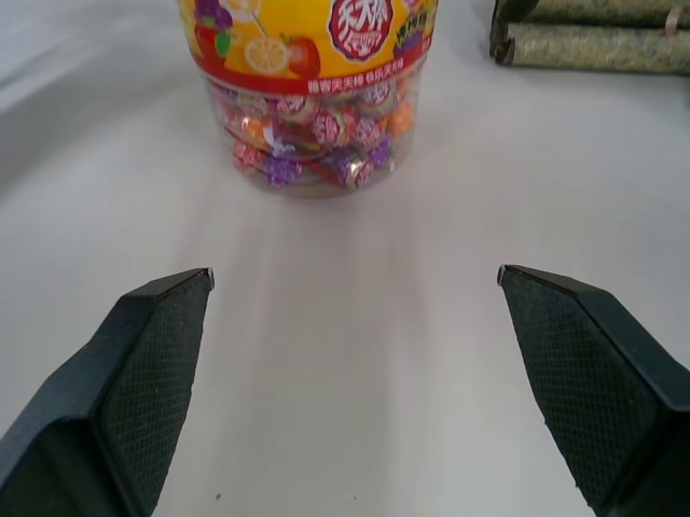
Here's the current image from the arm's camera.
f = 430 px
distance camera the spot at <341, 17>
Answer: 0.189 m
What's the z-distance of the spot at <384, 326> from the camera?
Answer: 0.209 m
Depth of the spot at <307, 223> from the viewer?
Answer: 0.264 m
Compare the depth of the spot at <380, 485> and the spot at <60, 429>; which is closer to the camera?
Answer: the spot at <60, 429>
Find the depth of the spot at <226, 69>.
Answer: 0.218 m
